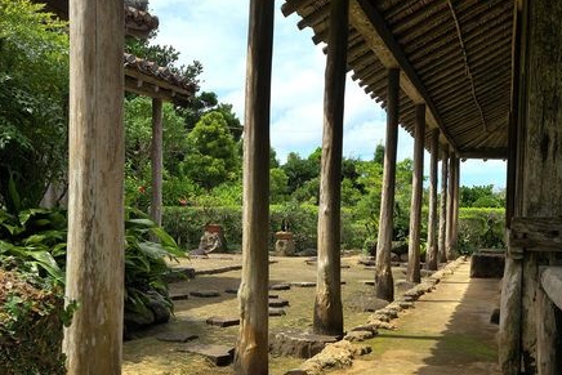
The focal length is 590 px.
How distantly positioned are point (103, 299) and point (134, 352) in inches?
142

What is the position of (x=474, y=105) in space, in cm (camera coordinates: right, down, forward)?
(475, -200, 1444)

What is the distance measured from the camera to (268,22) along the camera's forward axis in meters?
4.83

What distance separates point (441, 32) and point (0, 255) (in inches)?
321

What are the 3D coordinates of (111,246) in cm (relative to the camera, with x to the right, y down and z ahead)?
(-81, 29, 279)

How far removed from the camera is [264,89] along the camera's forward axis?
15.8 ft

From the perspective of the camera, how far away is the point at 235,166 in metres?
30.6

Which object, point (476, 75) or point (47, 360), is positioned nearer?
point (47, 360)

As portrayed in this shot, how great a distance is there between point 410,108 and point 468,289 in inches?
173

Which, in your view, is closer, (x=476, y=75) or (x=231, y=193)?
(x=476, y=75)

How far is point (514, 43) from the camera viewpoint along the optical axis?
9211 millimetres

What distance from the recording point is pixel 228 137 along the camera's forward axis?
99.7ft

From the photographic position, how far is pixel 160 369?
547 cm

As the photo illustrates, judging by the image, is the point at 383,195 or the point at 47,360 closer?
the point at 47,360

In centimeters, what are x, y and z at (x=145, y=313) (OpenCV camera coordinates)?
(-166, 154, 707)

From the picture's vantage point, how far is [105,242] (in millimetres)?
2767

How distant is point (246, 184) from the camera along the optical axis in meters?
4.79

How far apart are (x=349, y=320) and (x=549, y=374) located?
4.02 m

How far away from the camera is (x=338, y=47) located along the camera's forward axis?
647cm

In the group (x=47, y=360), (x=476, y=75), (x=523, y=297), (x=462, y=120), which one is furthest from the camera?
(x=462, y=120)

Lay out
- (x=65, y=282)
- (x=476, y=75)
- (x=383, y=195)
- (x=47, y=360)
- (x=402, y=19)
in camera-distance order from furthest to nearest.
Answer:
(x=476, y=75) → (x=383, y=195) → (x=402, y=19) → (x=65, y=282) → (x=47, y=360)

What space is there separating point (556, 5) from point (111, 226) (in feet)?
12.4

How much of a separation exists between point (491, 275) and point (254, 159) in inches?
450
